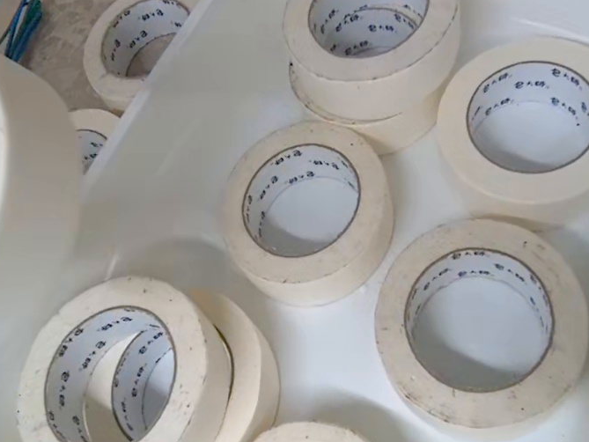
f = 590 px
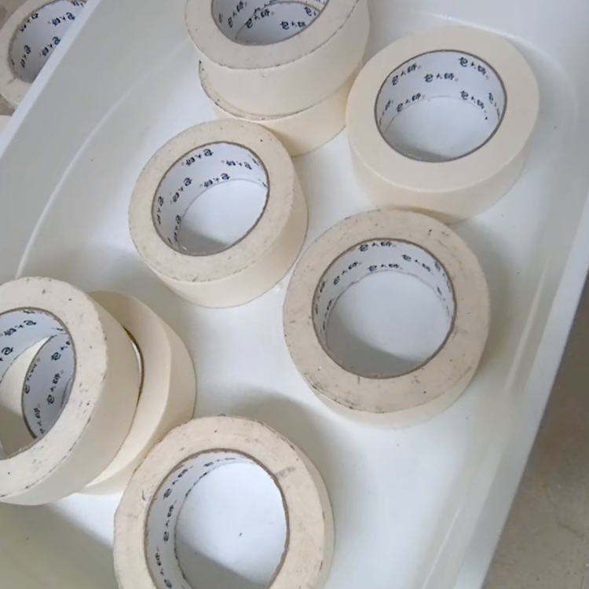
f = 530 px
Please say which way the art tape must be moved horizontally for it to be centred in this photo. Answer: left
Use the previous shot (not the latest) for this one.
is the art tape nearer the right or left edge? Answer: right
